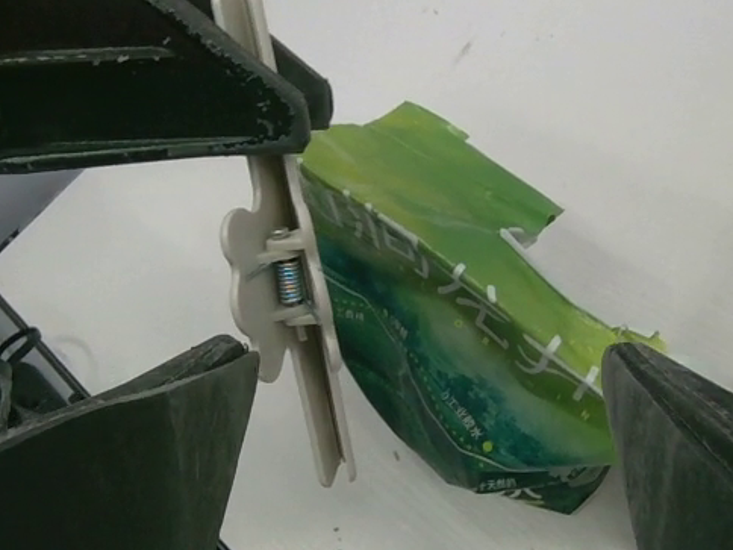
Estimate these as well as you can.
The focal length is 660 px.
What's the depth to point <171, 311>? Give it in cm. Close to 55.6cm.
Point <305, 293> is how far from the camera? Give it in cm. It's about 17.5cm away.
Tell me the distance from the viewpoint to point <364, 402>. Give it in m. 0.457m or so.
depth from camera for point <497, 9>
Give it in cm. Somewhere near 59.1cm.
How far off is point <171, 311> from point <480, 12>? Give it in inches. The distance is about 15.1in.
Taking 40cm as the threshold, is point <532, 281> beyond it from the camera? No.
